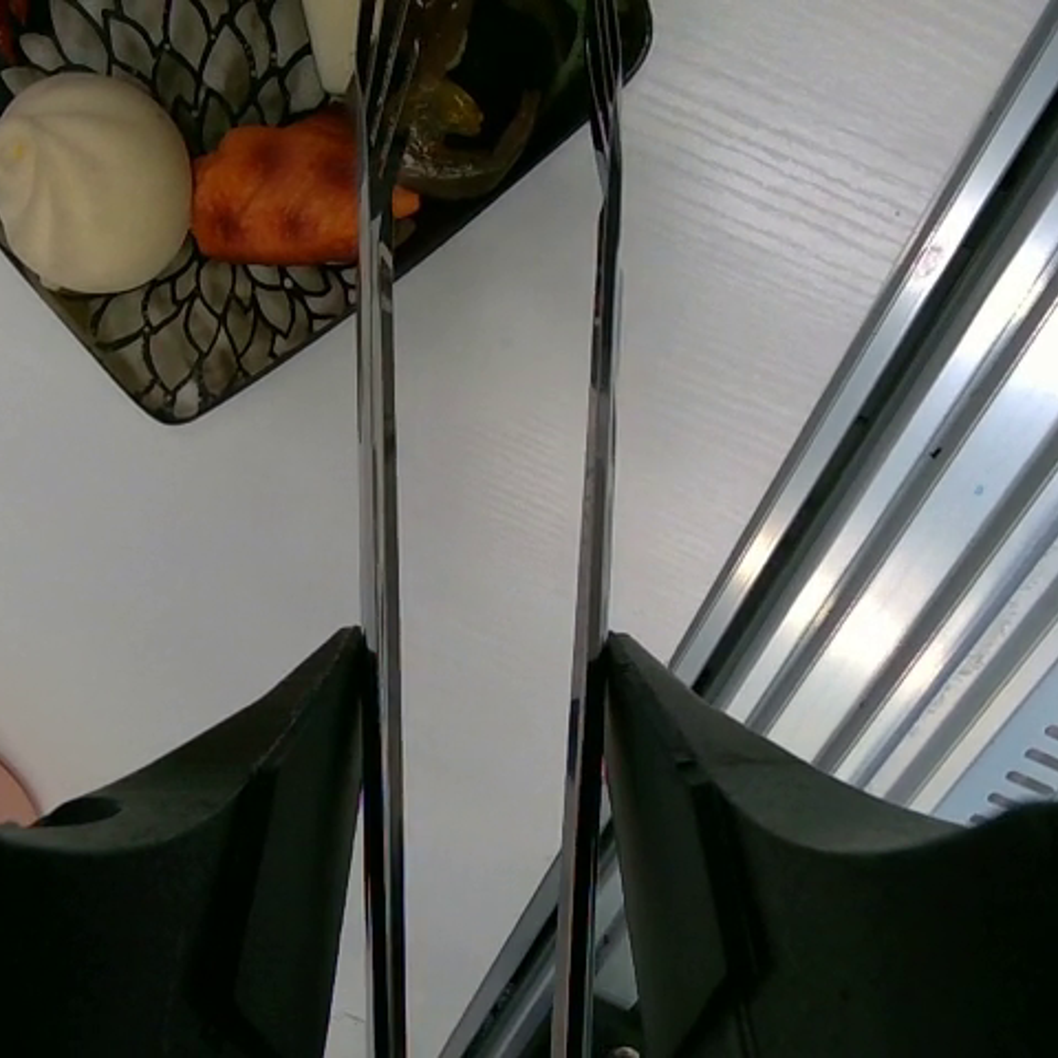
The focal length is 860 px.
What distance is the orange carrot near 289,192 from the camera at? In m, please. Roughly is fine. 0.24 metres
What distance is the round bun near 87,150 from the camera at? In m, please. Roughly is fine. 0.22 metres
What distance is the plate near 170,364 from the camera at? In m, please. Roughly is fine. 0.27 metres
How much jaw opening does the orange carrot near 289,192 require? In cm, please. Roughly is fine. 5 centimetres
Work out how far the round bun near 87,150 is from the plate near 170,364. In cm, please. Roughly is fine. 7 centimetres
